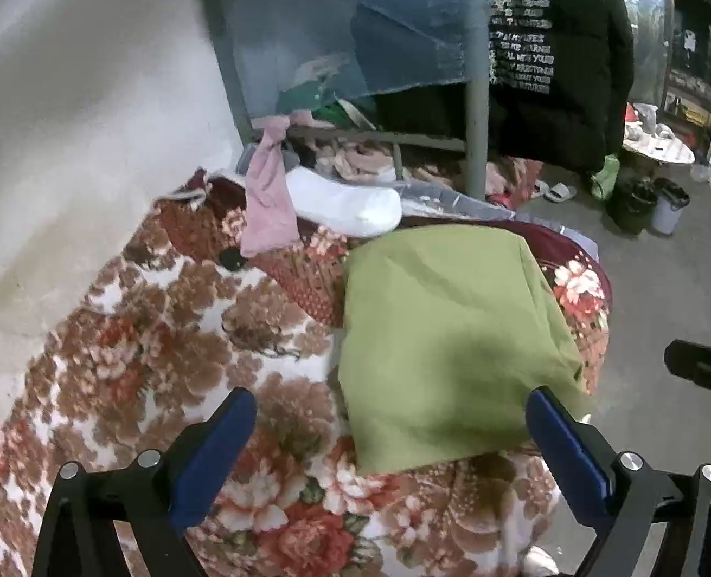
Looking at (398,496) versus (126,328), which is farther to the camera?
(126,328)

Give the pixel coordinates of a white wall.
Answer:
(86, 103)

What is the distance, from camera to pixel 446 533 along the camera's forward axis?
0.342 meters

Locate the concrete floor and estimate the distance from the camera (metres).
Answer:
(655, 287), 1.147 metres

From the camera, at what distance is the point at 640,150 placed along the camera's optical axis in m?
1.175

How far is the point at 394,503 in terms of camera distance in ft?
1.301

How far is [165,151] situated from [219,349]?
0.696 meters

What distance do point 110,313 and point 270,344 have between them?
55.1 cm

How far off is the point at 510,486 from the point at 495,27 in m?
0.823

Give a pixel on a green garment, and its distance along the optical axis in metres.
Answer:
(450, 342), 0.407 metres

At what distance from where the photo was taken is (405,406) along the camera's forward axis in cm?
37.1

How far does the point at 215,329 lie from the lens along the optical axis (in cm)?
71.7

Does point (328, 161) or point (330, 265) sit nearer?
point (330, 265)

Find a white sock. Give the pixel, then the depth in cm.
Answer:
(352,201), 79.9 cm

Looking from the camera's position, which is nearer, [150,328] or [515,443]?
[515,443]

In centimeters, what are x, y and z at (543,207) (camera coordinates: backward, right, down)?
(-169.0, 109.7, -48.9)

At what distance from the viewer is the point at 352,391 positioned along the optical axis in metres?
0.388

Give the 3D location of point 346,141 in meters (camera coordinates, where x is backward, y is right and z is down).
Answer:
(-0.849, -0.030, -0.403)

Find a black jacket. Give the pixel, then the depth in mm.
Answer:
[553,50], 422 mm

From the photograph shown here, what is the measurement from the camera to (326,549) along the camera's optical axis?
1.196 feet

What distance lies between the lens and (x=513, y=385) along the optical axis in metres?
0.361

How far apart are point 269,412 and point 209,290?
1.304 ft

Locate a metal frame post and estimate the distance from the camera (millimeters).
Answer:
[474, 124], 604 millimeters
